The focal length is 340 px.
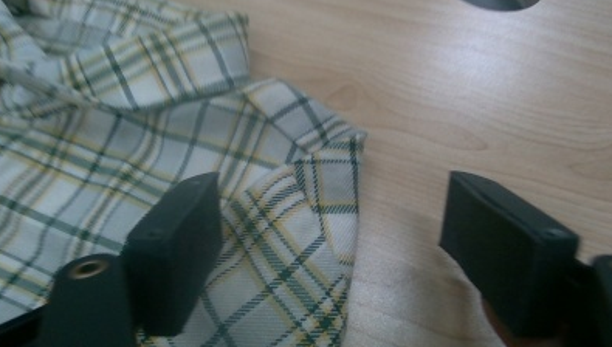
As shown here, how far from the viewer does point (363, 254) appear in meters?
0.110

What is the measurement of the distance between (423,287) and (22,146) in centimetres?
15.7

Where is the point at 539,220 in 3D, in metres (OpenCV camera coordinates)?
(0.046, 0.009, 0.066)

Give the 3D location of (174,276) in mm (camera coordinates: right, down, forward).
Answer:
(-24, 19, 62)

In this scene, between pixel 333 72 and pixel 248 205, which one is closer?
pixel 248 205

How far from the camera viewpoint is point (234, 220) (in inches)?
3.69

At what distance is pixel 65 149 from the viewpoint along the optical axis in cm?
13.0

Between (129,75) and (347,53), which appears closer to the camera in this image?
(129,75)

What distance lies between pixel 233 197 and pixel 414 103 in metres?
0.082

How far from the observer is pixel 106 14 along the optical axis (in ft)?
0.519

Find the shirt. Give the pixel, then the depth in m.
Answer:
(132,141), 0.131 m

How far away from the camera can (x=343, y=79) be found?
144 millimetres

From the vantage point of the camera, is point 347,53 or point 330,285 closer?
point 330,285

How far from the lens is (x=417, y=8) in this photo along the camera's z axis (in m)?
0.166

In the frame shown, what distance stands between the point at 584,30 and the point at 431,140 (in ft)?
0.333

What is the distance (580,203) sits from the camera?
11.6cm

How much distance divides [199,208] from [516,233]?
6.6 centimetres

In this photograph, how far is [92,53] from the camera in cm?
12.5
